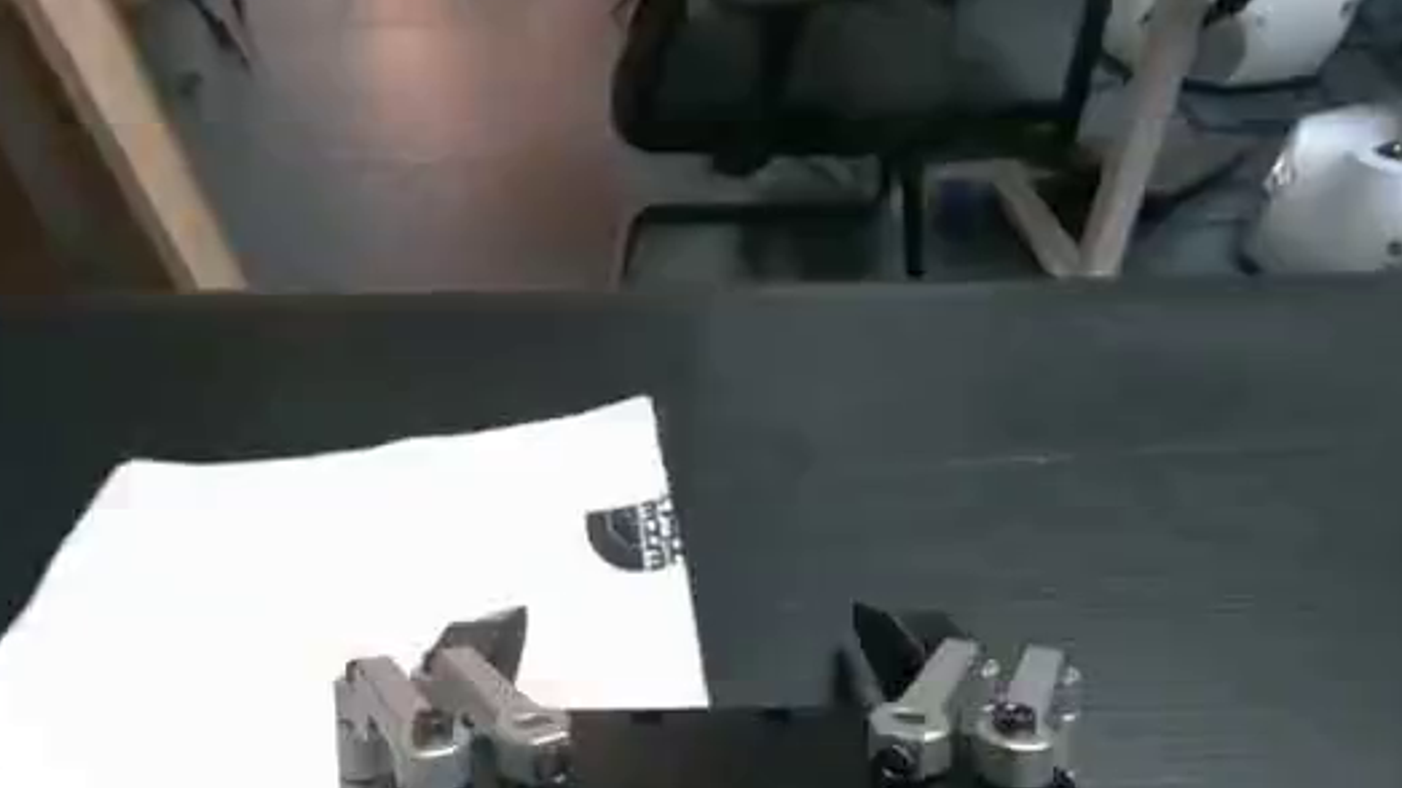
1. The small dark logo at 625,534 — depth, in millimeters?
260mm
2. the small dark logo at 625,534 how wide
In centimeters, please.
2.5cm
